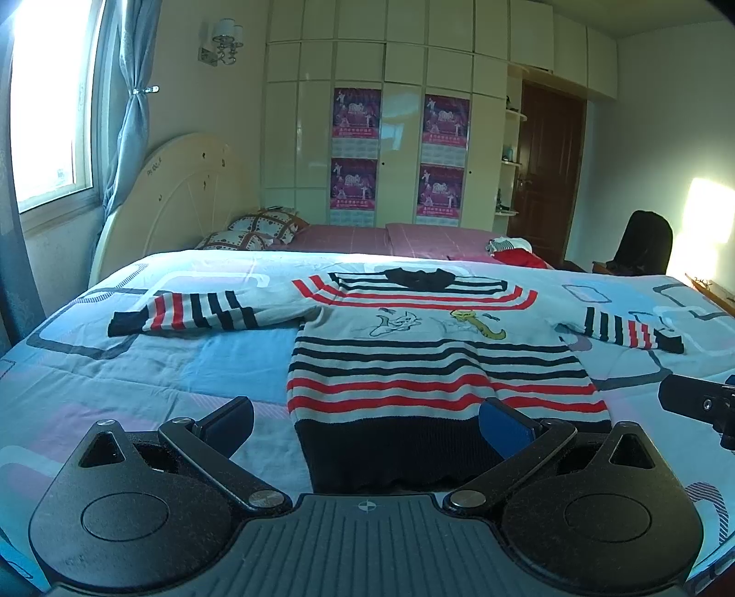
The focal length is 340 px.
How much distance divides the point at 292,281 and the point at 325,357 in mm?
298

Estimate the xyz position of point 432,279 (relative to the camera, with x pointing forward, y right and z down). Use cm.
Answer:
(77.2, 14.5, -8.7)

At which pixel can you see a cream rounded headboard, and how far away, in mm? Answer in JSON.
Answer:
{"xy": [179, 198], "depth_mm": 1411}

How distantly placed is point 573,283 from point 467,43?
272.0 cm

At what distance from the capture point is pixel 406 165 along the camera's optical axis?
282.3 centimetres

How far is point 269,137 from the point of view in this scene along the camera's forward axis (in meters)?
2.655

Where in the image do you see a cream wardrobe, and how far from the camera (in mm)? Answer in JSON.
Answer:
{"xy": [404, 69], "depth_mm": 2384}

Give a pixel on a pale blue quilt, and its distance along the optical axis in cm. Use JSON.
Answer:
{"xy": [138, 363], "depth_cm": 41.9}

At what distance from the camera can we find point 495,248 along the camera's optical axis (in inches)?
76.41

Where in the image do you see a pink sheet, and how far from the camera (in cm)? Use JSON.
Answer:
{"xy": [363, 237], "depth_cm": 224.6}

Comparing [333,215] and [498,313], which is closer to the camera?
[498,313]

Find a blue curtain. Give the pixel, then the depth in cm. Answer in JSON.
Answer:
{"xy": [133, 106], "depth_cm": 87.5}

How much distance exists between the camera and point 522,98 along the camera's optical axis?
112.26 inches

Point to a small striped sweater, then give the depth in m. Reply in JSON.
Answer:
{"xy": [414, 363], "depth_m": 0.472}

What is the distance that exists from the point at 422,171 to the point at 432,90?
768 mm

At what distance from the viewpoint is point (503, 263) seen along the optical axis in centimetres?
171.1

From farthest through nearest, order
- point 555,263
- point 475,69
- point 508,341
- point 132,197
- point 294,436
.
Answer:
point 555,263, point 475,69, point 132,197, point 508,341, point 294,436

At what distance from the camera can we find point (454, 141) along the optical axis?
2.715m

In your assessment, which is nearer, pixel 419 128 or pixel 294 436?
pixel 294 436

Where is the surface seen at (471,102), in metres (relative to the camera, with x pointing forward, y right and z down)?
(2.532, 0.907, -1.906)

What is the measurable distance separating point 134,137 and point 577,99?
4.166m

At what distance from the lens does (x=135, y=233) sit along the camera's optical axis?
3.583 ft

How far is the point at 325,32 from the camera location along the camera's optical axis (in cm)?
219.1
